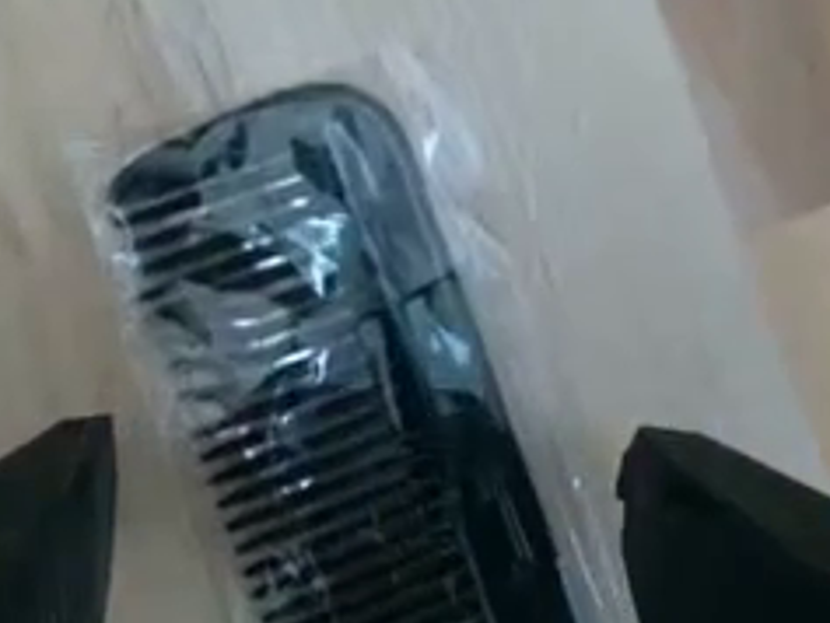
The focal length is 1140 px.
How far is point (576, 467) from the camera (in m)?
0.11
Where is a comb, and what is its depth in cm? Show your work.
Position in the image: (295, 285)
Endpoints: (228, 536), (511, 433)
Size in pixels = √((511 - 228)² + (536 - 433)²) = 301 px
True size ≈ 2.7 cm
Distance from the camera = focal length × true size / size in pixels = 1140 × 2.7 / 301 = 10.2 cm
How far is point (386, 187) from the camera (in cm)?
10.3
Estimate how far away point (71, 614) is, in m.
0.09
